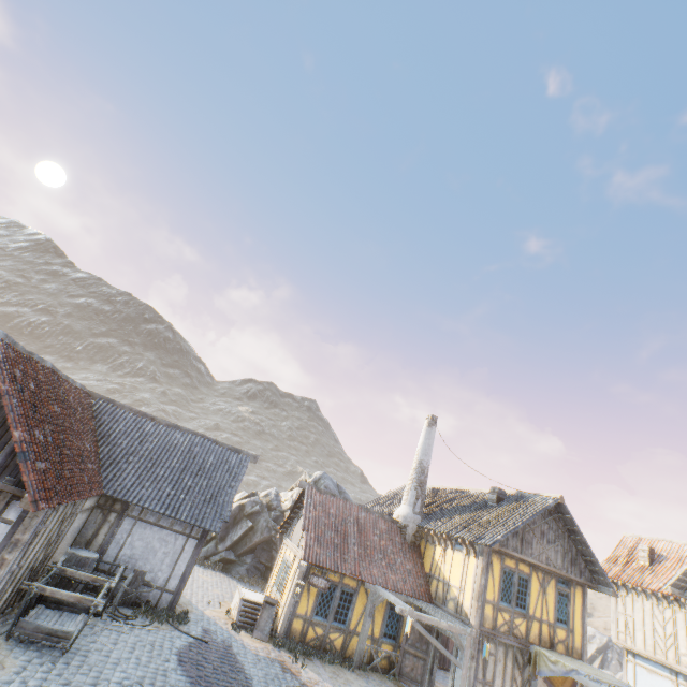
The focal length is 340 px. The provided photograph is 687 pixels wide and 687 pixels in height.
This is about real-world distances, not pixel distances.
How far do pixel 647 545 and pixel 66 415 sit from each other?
2948 centimetres

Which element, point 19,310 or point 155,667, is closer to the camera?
point 155,667

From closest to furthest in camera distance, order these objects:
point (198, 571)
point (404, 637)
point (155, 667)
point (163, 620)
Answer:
point (155, 667), point (163, 620), point (404, 637), point (198, 571)

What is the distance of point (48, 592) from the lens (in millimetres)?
8531

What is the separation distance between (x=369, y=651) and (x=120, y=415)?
14.5 meters

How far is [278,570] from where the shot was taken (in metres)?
16.7

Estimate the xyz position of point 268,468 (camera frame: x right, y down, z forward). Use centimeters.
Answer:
(-1641, 2751, 7556)

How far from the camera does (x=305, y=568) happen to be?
1384 centimetres

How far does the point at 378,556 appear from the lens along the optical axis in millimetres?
16406

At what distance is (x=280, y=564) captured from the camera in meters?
16.9

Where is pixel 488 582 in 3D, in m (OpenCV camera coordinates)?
(5.93, 9.74, 14.01)

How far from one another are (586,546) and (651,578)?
7.82 meters

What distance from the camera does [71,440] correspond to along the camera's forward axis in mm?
10539

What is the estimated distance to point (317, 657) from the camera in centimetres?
1327

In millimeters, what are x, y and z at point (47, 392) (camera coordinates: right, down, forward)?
(-8576, 1416, 9961)

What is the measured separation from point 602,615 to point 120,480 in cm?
8474

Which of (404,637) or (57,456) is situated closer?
(57,456)

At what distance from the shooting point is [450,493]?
21.3 metres

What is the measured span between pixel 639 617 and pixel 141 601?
24.4 meters

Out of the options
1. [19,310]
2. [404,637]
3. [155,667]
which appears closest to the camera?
[155,667]

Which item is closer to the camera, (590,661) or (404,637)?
(404,637)

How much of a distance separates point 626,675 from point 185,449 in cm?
2582

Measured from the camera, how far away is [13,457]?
25.9 feet
